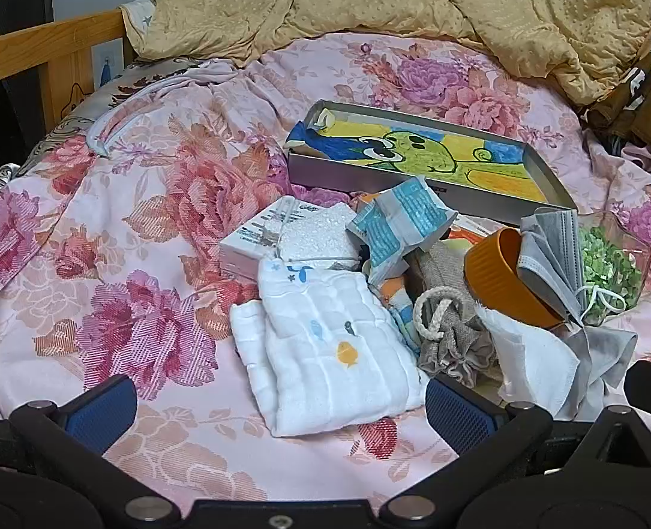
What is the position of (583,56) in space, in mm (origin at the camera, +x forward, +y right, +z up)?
(737, 537, 421)

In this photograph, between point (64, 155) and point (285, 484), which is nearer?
point (285, 484)

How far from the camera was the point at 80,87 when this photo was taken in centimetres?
60.9

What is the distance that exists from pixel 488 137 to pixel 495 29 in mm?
266

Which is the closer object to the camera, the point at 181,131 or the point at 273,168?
the point at 181,131

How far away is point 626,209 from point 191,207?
56.5 cm

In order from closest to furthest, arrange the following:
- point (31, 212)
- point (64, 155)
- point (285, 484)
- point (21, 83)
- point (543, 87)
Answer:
point (285, 484)
point (31, 212)
point (64, 155)
point (543, 87)
point (21, 83)

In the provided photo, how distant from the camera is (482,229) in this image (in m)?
0.426

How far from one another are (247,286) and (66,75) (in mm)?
509

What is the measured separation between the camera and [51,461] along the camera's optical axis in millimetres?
65

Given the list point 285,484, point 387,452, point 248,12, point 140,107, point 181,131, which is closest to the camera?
point 285,484

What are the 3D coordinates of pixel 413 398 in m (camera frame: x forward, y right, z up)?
(0.255, 0.053, -0.079)

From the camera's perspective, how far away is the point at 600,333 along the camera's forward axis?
26.9cm

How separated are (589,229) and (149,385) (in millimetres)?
454

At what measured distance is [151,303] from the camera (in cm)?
29.4

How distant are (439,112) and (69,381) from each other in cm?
71.4

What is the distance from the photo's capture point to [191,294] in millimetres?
321

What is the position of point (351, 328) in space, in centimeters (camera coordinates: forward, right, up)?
(27.0, 1.6, -3.9)

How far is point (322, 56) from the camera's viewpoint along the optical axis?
0.777 metres

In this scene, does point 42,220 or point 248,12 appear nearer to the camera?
point 42,220

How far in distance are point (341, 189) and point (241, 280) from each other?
21.0cm

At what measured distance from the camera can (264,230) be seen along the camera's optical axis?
1.182 ft

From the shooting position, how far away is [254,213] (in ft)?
1.400
